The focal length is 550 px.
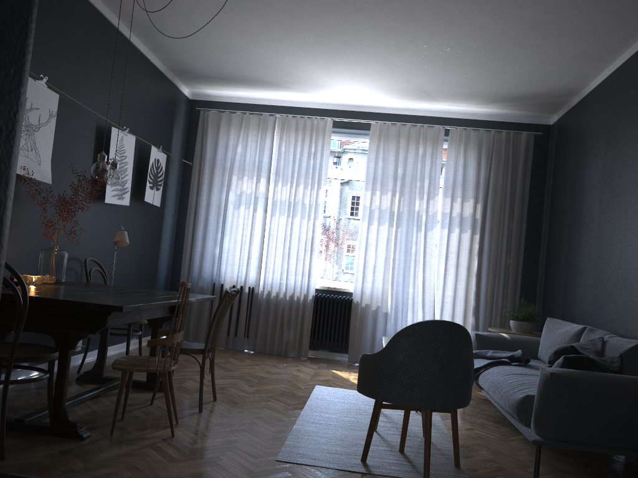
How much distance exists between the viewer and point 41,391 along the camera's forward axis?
373 cm

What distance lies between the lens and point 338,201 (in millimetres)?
6746

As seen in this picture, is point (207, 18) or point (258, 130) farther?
point (258, 130)

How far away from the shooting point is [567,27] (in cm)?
414

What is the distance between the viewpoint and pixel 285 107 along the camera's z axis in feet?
21.8

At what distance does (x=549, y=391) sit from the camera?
2931 mm

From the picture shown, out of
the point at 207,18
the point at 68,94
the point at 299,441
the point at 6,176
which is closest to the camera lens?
the point at 6,176

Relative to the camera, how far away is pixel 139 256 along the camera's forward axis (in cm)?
577

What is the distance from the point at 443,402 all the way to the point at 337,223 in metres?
4.10

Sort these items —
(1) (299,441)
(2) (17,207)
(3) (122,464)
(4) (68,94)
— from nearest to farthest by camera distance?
1. (3) (122,464)
2. (1) (299,441)
3. (2) (17,207)
4. (4) (68,94)

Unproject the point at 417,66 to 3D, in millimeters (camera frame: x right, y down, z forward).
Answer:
(926, -1697, 5178)

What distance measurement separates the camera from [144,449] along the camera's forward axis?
2816 millimetres

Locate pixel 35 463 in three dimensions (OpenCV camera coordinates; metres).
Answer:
(-1.28, 0.97, 2.49)

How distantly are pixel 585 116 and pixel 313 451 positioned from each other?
4.15 meters

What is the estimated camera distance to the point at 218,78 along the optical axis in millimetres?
6062

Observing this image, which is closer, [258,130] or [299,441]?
[299,441]

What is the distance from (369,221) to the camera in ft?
20.5

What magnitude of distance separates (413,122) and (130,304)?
14.9 ft

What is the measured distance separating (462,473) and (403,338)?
2.68ft

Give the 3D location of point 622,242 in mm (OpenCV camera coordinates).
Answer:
(2315, -41, 4219)

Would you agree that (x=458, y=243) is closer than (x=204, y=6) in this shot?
No

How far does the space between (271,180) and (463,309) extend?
2.63 meters

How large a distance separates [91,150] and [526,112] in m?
4.54
